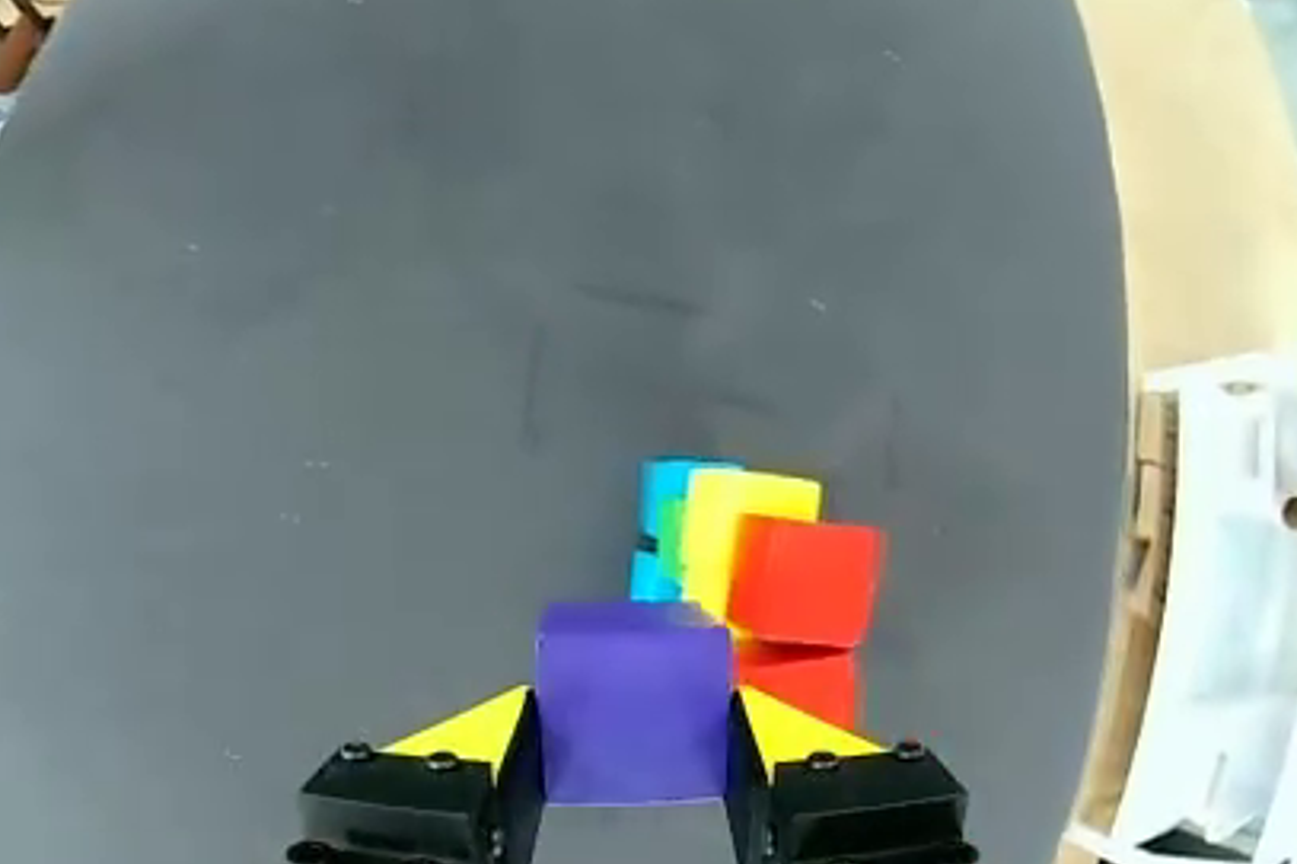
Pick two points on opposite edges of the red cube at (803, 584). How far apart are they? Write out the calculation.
Real size ≈ 2.9 cm
Edge pixels: (798, 641), (810, 524)
Size in the image = √((810 - 798)² + (641 - 524)²) = 118 px
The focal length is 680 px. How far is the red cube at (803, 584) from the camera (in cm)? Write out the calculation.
Distance from the camera = focal length · real size / size in the image = 680 · 2.9 / 118 = 16.7 cm
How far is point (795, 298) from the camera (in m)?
0.291
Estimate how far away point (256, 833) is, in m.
0.223
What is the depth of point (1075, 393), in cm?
33.0
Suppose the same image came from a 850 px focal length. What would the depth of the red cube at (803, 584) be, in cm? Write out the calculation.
Distance from the camera = focal length · real size / size in the image = 850 · 2.9 / 118 = 20.9 cm
